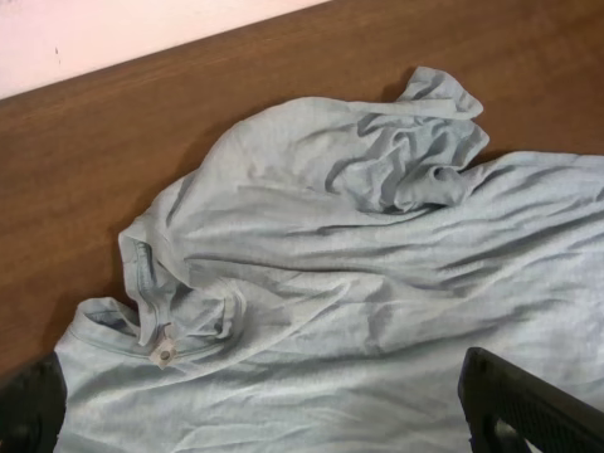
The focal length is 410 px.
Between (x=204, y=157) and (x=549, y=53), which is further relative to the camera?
(x=549, y=53)

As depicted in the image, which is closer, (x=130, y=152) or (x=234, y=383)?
(x=234, y=383)

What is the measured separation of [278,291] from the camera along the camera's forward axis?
32.0 cm

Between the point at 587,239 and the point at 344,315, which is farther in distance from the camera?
the point at 587,239

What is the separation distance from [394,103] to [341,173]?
80mm

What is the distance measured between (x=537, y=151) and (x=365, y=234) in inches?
7.56

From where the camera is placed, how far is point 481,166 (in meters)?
0.374

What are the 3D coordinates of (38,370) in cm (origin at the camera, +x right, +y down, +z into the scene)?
(-5.5, 3.0, 8.0)

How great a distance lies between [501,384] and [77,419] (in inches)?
11.68

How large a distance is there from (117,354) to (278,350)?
11.9 centimetres

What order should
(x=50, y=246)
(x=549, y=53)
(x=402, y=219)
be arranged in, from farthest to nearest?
1. (x=549, y=53)
2. (x=402, y=219)
3. (x=50, y=246)

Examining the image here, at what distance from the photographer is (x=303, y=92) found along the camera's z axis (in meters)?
0.368

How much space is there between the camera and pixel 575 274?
0.375 metres

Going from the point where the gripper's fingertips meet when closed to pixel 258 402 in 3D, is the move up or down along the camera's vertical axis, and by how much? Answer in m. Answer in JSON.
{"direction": "down", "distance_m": 0.098}

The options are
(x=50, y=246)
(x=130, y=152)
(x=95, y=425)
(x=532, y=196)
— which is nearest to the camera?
(x=95, y=425)

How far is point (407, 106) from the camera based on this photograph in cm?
36.5

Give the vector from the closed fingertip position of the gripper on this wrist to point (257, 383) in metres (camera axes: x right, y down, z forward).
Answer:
(-0.025, 0.084, 0.211)

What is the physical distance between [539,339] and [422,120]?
0.209 meters

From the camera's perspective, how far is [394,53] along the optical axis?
0.395 m

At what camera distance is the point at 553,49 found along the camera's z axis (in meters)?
0.430

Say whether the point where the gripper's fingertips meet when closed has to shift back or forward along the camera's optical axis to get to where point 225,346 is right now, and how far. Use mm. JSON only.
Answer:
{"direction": "forward", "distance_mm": 210}

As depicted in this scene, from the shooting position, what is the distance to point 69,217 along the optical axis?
1.010 ft

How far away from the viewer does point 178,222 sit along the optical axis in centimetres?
31.1

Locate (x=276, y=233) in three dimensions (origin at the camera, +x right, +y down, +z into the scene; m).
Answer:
(-0.022, 0.006, 0.332)

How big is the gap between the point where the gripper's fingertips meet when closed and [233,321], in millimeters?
222

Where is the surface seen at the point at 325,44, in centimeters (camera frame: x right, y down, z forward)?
(2.1, -16.9, 38.3)

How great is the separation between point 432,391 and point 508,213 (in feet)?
0.553
